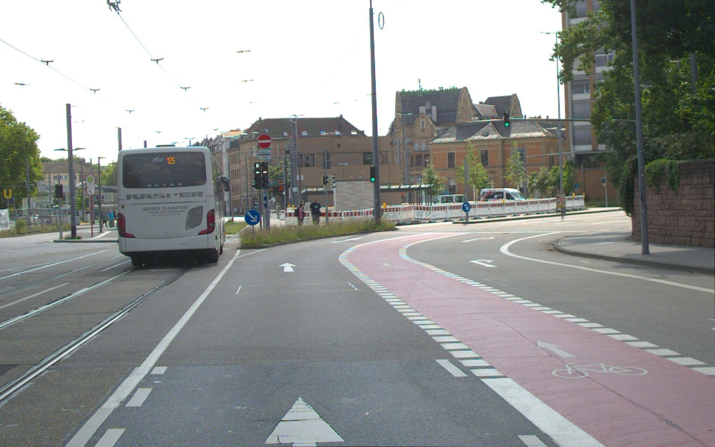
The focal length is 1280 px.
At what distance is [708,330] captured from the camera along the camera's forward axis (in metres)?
14.2

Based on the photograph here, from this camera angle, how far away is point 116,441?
8.27 m

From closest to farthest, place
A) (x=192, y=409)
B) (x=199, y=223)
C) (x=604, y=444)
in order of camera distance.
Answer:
(x=604, y=444), (x=192, y=409), (x=199, y=223)

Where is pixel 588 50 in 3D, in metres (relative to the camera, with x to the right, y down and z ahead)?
(10.76, -7.70, 58.71)

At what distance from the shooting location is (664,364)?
1142 centimetres

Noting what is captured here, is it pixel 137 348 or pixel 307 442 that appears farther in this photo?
pixel 137 348

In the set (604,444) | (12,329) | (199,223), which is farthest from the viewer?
(199,223)

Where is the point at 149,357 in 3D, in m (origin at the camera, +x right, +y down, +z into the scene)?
(-2.12, 1.42, 13.20)

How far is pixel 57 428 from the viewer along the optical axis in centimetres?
895

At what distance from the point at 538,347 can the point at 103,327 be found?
6.34 meters

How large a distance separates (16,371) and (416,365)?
3.86 meters

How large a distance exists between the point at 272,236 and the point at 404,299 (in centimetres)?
2754

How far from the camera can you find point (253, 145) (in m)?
51.6

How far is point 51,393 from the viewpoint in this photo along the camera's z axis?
1068 centimetres

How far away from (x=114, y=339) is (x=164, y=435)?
686cm

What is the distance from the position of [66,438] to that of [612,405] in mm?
3852

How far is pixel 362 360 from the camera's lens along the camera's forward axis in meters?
12.4

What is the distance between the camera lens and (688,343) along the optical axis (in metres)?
13.0

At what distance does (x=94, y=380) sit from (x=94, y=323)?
589 centimetres

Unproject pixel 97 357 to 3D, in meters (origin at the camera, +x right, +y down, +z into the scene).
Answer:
(-2.70, 1.44, 13.35)

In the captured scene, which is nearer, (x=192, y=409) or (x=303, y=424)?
(x=303, y=424)

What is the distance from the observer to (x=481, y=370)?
450 inches

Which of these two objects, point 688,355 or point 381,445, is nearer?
point 381,445
